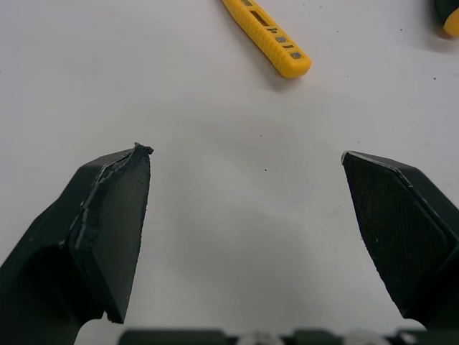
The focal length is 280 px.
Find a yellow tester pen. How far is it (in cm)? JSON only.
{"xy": [267, 34], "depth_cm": 17.2}
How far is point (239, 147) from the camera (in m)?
0.147
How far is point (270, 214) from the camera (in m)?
0.127
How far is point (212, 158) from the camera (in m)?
0.145
